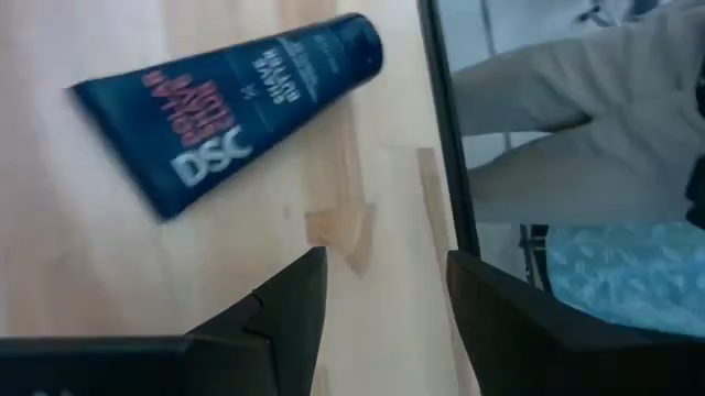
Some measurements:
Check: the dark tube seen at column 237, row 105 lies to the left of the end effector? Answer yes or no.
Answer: yes
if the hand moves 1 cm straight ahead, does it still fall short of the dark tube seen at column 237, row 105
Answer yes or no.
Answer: yes
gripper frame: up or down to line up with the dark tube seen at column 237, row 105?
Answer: up
